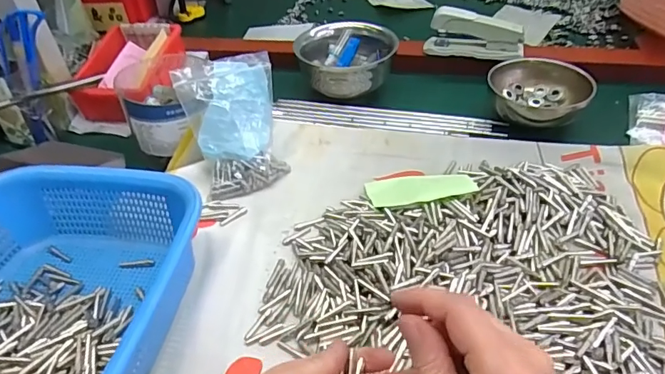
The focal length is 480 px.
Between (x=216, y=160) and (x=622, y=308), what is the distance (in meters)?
0.367

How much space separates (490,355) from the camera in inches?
8.08

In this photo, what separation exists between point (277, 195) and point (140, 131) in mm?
151

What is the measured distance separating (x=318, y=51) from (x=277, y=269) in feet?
1.077

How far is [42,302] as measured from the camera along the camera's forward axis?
37.9 cm

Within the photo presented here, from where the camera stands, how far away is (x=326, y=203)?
461mm

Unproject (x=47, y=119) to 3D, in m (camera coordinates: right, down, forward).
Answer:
(-0.329, -0.078, 0.556)

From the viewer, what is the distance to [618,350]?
0.322m

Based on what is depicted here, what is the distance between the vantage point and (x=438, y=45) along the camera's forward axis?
0.630 meters

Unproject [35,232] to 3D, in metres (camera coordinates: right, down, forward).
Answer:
(-0.264, 0.040, 0.427)

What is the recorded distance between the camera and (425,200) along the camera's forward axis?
42.5 centimetres

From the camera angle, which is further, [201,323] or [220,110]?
[220,110]

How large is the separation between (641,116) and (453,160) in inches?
8.46

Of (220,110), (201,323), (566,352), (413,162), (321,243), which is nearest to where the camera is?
(566,352)

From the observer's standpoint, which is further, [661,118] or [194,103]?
[661,118]

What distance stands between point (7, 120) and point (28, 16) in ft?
0.375

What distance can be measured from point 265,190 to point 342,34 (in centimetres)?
25.1

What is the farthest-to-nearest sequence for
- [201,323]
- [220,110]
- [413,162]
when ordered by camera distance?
[413,162]
[220,110]
[201,323]

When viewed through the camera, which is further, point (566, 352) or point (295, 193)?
point (295, 193)

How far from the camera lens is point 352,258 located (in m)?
0.389

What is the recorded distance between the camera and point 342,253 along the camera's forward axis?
396mm

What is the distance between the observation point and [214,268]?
1.332 ft

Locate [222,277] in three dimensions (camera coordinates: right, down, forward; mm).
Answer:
(-90, 75, 398)
